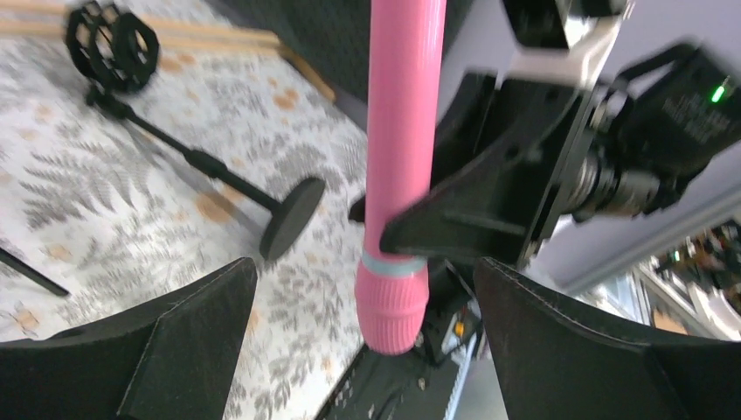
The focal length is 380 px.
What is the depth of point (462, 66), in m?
0.688
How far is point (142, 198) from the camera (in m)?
0.397
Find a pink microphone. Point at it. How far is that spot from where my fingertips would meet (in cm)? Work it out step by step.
Where the fingertips would meet: pixel (366, 261), depth ≈ 14.9 cm
Pink microphone: pixel (407, 21), depth ≈ 15.2 cm
Ahead = object depth - fingertip depth = 15.2 - 14.9 = 0.3 cm
Right of the fingertips ≈ 1.7 cm
Down from the fingertips ≈ -9.7 cm
Total distance = √(ahead² + right² + down²) = √(0.3² + 1.7² + (-9.7)²) = 9.9 cm
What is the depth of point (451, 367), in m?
0.480
